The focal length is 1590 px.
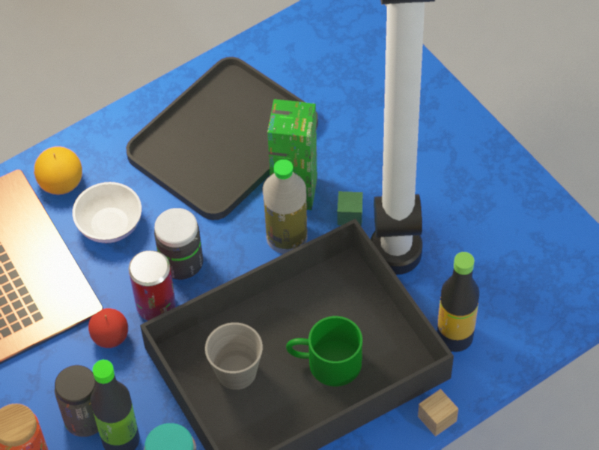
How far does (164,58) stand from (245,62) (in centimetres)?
95.3

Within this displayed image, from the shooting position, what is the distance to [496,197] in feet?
9.028

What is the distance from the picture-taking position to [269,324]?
2.619 m

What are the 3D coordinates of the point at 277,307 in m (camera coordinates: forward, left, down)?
(2.636, 0.036, 0.137)

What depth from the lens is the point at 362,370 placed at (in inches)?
101.08

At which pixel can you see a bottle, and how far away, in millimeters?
(284,208), 2583 millimeters

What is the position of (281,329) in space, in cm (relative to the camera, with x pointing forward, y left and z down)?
(261.3, 2.9, 17.1)

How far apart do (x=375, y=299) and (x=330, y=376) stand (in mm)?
180

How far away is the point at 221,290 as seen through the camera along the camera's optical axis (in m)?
2.579

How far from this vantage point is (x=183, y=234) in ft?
8.484

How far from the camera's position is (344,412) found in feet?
8.029

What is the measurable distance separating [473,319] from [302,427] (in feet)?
1.047

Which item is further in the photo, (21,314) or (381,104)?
(381,104)

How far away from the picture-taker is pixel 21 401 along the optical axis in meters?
2.553

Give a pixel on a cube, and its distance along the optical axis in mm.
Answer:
[437, 412], 2478 mm

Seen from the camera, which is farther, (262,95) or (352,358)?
(262,95)

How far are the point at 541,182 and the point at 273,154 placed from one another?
19.14 inches

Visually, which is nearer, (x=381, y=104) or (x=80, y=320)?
(x=80, y=320)

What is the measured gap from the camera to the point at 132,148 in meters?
2.822
